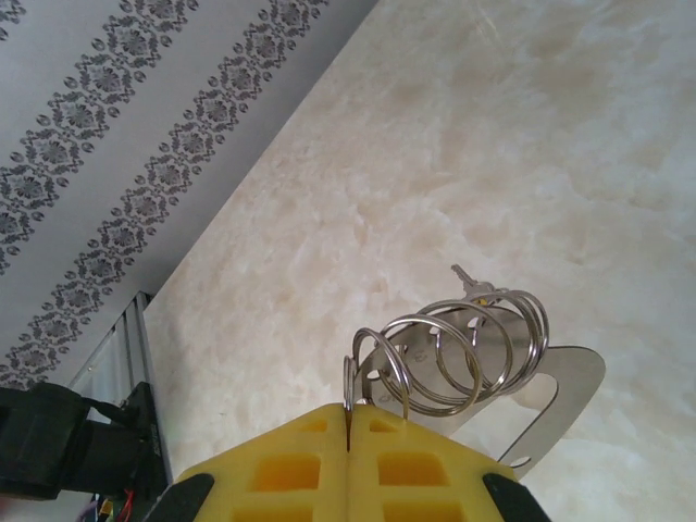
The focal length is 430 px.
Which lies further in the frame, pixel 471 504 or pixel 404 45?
pixel 404 45

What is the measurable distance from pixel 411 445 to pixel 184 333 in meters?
0.495

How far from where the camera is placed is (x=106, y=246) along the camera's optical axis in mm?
639

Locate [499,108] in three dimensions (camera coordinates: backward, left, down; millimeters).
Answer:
(-344, -122, -127)

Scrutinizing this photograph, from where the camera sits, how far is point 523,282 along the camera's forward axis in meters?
0.259

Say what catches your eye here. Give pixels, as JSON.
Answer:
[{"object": "keyring", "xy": [566, 393]}]

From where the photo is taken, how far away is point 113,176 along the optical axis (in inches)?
23.84

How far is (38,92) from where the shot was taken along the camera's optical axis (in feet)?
1.729

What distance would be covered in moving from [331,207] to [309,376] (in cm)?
17.7

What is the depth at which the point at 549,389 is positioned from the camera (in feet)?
0.724

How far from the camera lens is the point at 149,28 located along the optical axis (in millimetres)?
555

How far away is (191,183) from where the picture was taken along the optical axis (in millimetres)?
662

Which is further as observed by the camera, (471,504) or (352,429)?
(352,429)

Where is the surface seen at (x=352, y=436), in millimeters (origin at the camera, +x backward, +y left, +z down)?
(-76, -1, 30)

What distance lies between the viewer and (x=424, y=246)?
1.073ft

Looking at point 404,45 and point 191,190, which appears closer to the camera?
point 404,45

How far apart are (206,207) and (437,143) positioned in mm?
439

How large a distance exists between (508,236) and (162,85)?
1.733ft
